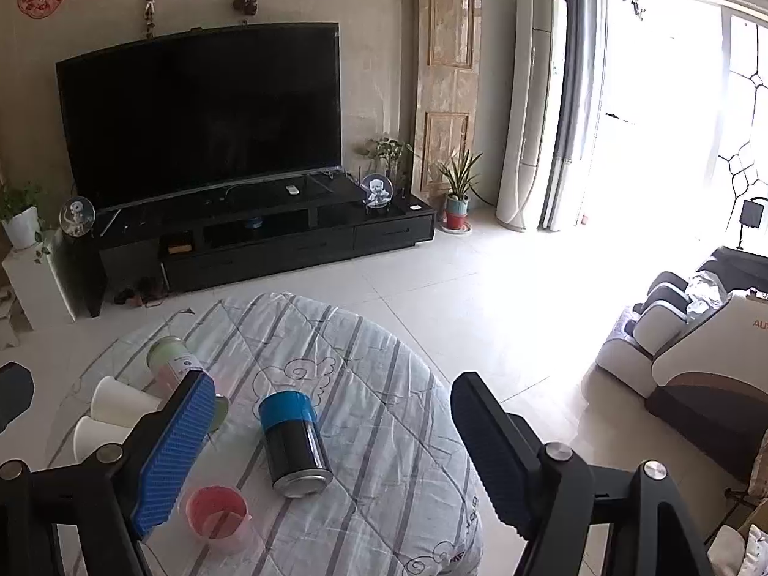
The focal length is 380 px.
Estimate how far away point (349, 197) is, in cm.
197.0
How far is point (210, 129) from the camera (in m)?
1.71
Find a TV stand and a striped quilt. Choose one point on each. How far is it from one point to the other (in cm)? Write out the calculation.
TV stand: pixel (213, 237), depth ≈ 187.3 cm
Striped quilt: pixel (336, 572), depth ≈ 29.1 cm
Offset in the image plane ≈ 79.0 cm
Depth offset = 187.3 − 29.1 = 158.2 cm
Distance = √(offset in the image plane² + depth offset²) = √(79.0² + 158.2²) = 176.8 cm
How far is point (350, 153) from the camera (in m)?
2.23
